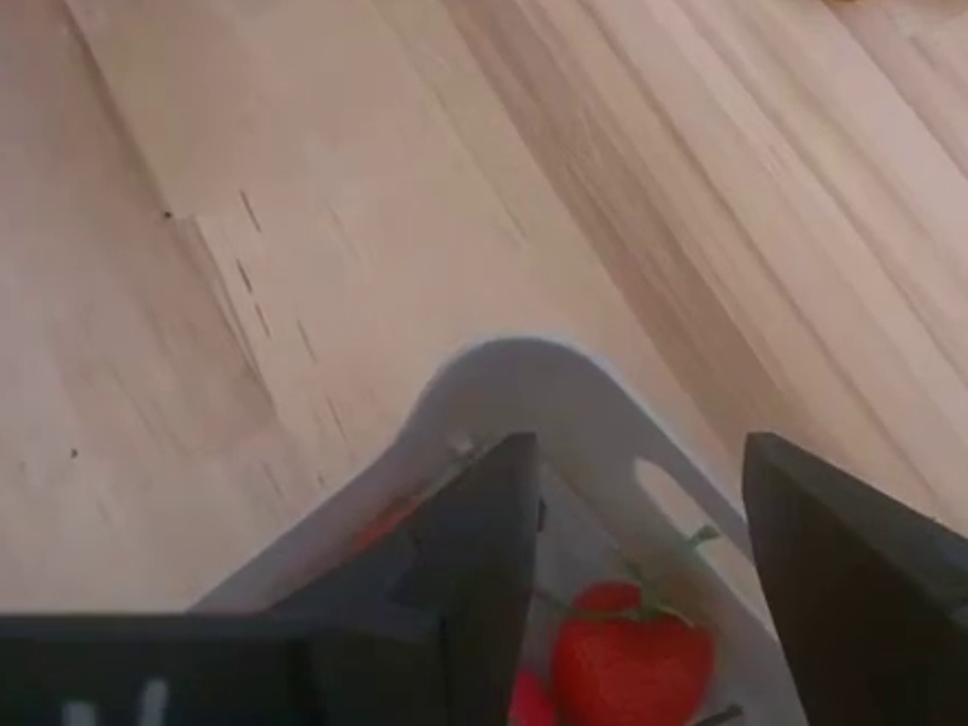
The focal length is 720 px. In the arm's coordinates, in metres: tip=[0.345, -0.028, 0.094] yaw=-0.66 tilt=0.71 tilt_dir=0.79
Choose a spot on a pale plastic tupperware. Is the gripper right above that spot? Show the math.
Pale plastic tupperware: pixel (523, 382)
Spot straight below the gripper: (585, 513)
Offset right in the image ≈ -0.020 m
Offset up in the image ≈ 0.020 m
Image right, in the arm's axes = (cos(yaw), sin(yaw)) = (cos(-0.66), sin(-0.66)) = (0.790, -0.613)
Image up, in the arm's axes = (-sin(yaw), cos(yaw)) = (0.613, 0.790)
Move = offset right · image right + offset up · image up = -0.020 · (0.790, -0.613) + 0.020 · (0.613, 0.790) = (-0.004, 0.028) m
New position = tip + move = (0.345, -0.028) + (-0.004, 0.028) = (0.341, 0.000) m
Length of the move = √((-0.004)² + 0.028²) = 0.028 m
Lined up (within 0.02 m)? 0.028 ≥ 0.02, so no
